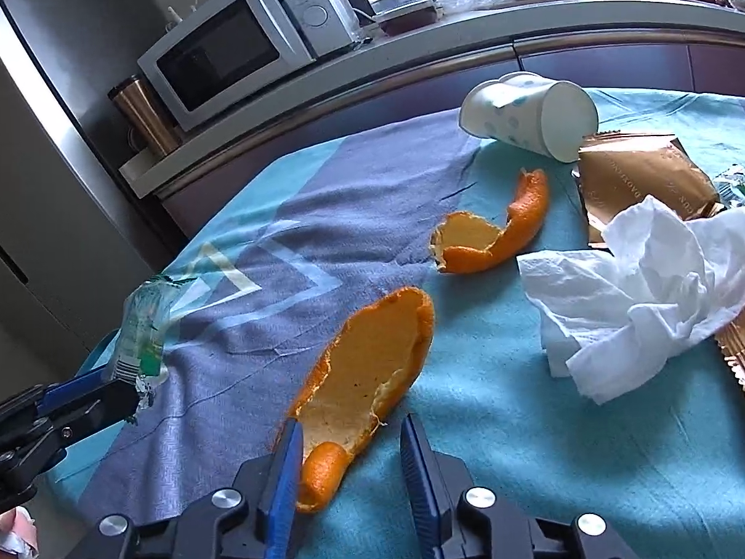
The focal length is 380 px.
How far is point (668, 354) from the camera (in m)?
0.086
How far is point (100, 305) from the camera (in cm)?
81.1
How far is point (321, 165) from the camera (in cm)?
36.5
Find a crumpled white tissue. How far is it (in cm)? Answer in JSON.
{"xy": [648, 304], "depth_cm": 8.2}
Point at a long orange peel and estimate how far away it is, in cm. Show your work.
Pixel: (370, 365)
Edges: (313, 368), (385, 418)
Size in the image = √((385 - 313)² + (418 - 368)²) = 88 px
True size ≈ 3.1 cm
Distance from the camera = focal length · true size / size in the image = 380 · 3.1 / 88 = 13.4 cm
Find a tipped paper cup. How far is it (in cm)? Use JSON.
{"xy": [531, 113], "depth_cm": 17.7}
